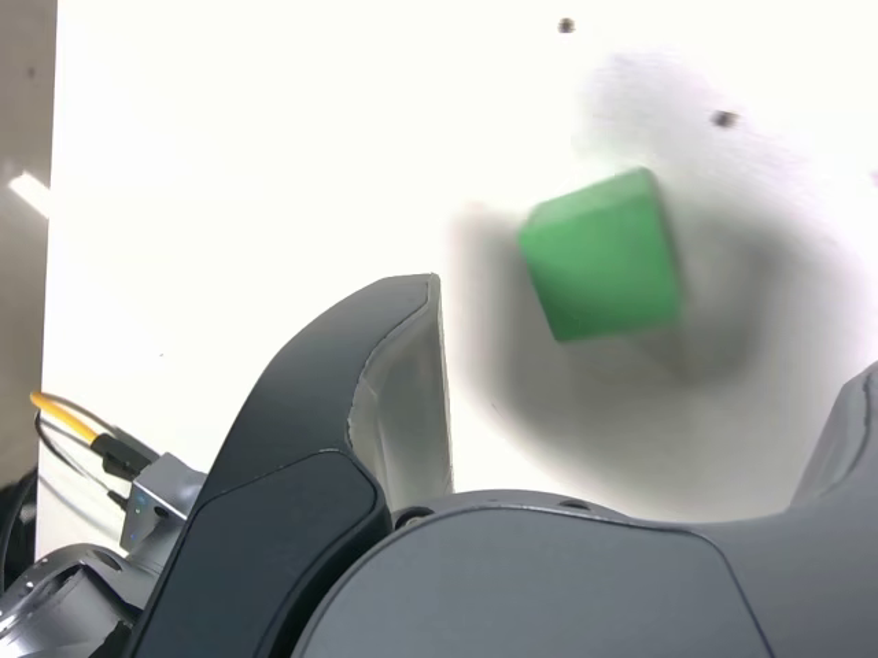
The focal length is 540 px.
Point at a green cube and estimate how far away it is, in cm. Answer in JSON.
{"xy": [598, 259], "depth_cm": 15.9}
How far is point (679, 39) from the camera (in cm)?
16.1
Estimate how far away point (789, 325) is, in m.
0.186
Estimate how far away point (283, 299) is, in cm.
26.2
